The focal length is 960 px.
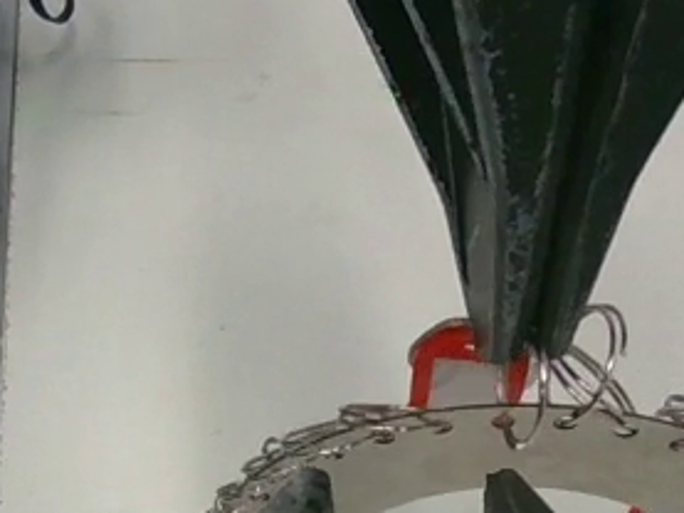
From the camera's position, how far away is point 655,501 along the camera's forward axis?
0.18m

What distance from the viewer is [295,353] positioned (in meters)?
0.41

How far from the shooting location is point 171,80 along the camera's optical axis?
1.705 ft

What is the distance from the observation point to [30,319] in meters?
0.41

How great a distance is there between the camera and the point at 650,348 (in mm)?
434

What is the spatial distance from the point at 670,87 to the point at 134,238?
13.71 inches

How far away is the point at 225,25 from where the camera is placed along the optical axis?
55.6 cm

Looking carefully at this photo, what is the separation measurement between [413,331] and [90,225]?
0.15 meters

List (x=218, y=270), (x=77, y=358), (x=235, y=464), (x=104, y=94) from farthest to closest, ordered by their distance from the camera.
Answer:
(x=104, y=94), (x=218, y=270), (x=77, y=358), (x=235, y=464)

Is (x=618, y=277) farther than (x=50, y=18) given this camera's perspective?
No

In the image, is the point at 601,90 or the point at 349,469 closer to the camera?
the point at 601,90

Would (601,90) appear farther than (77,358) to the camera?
No

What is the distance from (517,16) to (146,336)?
1.043 feet

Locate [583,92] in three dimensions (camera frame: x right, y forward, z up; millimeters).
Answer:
(32, 128, 21)

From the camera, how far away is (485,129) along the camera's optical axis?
0.13 meters

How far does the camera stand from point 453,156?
0.531 ft

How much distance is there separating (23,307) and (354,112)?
7.89 inches

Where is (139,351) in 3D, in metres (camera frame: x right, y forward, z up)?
(-0.083, 0.405, -0.040)

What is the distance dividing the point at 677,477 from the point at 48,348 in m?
0.29

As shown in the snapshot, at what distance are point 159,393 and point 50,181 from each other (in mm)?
129

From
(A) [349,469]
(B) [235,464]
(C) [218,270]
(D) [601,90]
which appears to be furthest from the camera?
(C) [218,270]

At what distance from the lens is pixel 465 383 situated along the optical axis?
0.18 meters

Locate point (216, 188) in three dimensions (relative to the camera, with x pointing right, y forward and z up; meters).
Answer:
(-0.059, 0.472, 0.031)
